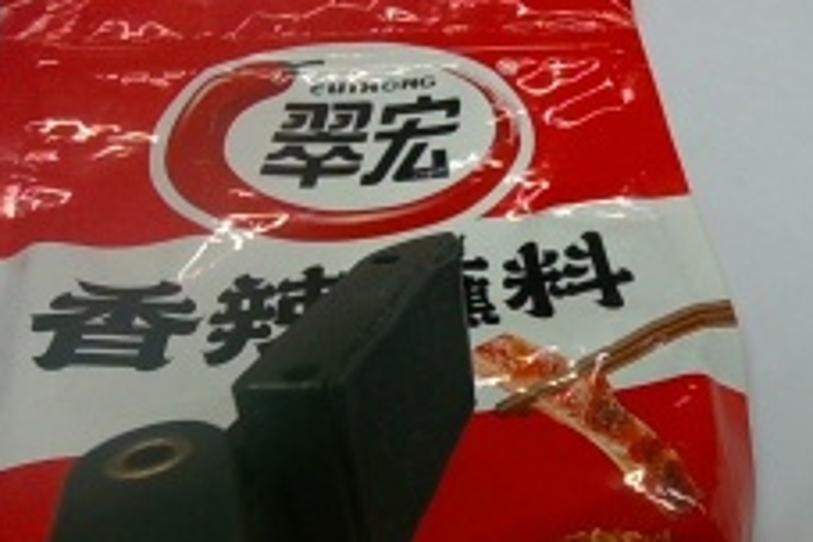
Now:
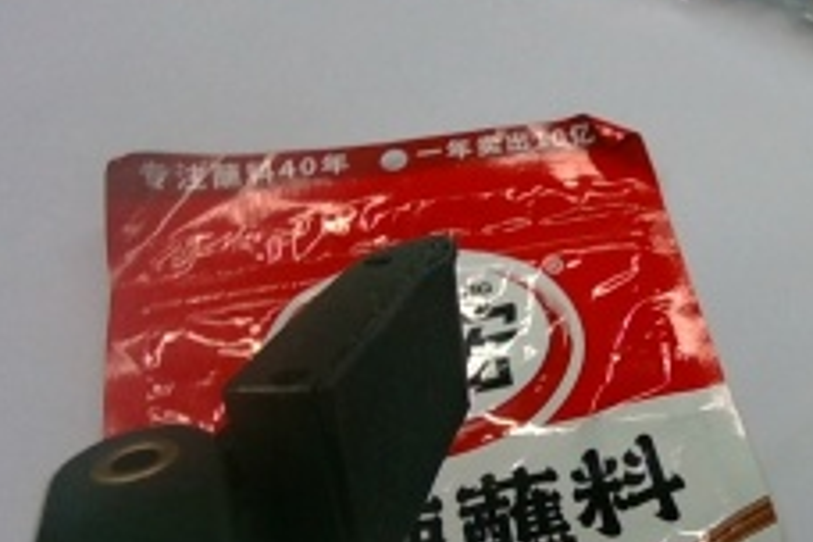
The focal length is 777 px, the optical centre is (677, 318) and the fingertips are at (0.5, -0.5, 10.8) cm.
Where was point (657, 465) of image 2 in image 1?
[604, 259]
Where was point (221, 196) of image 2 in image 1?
out of view
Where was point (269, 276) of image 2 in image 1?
[191, 48]
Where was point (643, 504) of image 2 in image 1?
[583, 293]
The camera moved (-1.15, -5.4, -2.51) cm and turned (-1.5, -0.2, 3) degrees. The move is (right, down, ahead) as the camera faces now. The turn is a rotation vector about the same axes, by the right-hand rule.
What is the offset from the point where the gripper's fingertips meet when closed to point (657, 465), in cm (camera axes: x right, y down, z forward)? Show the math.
In image 1: (604, 259)
Lens distortion: small
With the camera's turn undone = (604, 259) rotated by (1.5, 0.2, -3) degrees = (603, 242)
Disparity in y = 242 - 465 = -223 px
Pixels from centre = 242 - 318 = -76 px
Depth = (focal length · move down - pixels from centre · move ahead) / disparity = (777 · (-5.4) - (-76) · (-2.51)) / (-223) = (-4195.8 - 190.76) / (-223) = -4386.56 / (-223) = 19.7 cm
Right of the camera = (x - centre x) · depth / focal length = (657 - 677) · 19.7 / 777 = -0.5 cm
Down from the camera = (y - centre y) · depth / focal length = (465 - 318) · 19.7 / 777 = 3.7 cm
Offset = (right, down, depth) - fingertips = (-0.5, 3.7, 19.7) - (0.5, -0.5, 10.8) = (-1.0, 4.2, 8.9) cm
Would the fingertips close on that exact spot? no
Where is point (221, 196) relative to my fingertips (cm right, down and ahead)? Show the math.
In image 1: out of view, so can't triangulate
Depth ≈ 22.1 cm
Right of the camera = (x - centre x) · depth / focal length = (221 - 677) · 22.1 / 777 = -13.0 cm
Down from the camera = (y - centre y) · depth / focal length = (196 - 318) · 22.1 / 777 = -3.5 cm
Offset = (right, down, depth) - fingertips = (-13.0, -3.5, 22.1) - (0.5, -0.5, 10.8) = (-13.5, -3.0, 11.3) cm
Would the fingertips close on that exact spot? no
